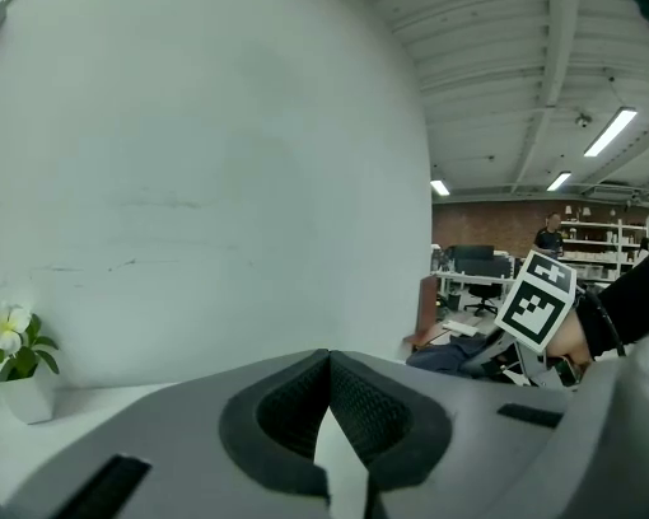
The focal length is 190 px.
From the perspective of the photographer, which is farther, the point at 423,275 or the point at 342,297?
the point at 423,275

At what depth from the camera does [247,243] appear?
33.4cm

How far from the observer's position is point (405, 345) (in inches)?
40.20

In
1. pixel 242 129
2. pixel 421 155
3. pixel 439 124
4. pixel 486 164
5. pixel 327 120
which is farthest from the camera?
pixel 486 164

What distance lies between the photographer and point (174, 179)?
0.774 ft

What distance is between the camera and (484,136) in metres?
2.093

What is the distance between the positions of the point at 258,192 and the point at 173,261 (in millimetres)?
191

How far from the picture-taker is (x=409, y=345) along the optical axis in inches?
42.23

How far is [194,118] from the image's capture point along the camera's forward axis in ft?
0.776

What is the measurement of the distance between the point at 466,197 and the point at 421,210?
438.5 centimetres

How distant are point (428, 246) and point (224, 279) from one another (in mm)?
1284

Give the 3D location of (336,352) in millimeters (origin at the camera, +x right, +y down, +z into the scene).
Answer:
(7, 52, 101)

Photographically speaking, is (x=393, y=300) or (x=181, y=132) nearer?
(x=181, y=132)

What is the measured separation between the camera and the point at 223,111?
268 millimetres

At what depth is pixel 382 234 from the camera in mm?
702

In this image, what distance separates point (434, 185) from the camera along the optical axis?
146.76 inches

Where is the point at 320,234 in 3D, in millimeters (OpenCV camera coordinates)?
(-11, -61, 465)

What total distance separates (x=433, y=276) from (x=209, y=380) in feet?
5.063

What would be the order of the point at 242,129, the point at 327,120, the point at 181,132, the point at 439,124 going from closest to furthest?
1. the point at 181,132
2. the point at 242,129
3. the point at 327,120
4. the point at 439,124

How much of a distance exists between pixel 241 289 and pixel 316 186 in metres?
0.289

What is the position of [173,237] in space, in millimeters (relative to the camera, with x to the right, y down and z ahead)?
(-226, -33, 245)

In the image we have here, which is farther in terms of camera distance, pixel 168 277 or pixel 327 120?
pixel 327 120

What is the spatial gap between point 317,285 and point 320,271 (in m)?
0.035
